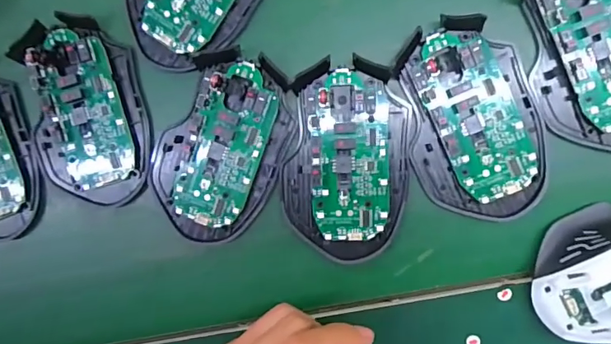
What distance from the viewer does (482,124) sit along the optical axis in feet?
0.882

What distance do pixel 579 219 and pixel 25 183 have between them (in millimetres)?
335

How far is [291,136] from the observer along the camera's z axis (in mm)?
286

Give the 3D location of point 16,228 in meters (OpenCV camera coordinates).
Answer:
(-0.185, 0.036, 0.303)

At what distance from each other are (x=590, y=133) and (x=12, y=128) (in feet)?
1.144

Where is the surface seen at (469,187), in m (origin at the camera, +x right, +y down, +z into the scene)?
(0.095, 0.009, 0.274)

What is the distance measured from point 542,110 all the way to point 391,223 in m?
0.108

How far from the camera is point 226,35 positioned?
0.282 meters

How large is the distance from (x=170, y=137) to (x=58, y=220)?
9.1 cm

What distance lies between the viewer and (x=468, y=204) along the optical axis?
0.917 feet

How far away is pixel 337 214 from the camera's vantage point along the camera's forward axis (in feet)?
0.920

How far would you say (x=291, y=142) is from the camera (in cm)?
28.6

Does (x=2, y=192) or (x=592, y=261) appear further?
(x=2, y=192)

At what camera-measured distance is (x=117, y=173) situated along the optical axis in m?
0.292

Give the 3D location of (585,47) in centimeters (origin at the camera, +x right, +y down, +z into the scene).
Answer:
(15.4, -6.9, 26.1)

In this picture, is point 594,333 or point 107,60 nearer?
point 594,333

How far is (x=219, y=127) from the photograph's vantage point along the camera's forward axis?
11.17 inches

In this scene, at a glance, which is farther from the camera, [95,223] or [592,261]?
[95,223]

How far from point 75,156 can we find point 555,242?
11.36 inches

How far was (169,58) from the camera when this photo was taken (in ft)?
0.947

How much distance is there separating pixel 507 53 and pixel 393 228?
12.1 cm
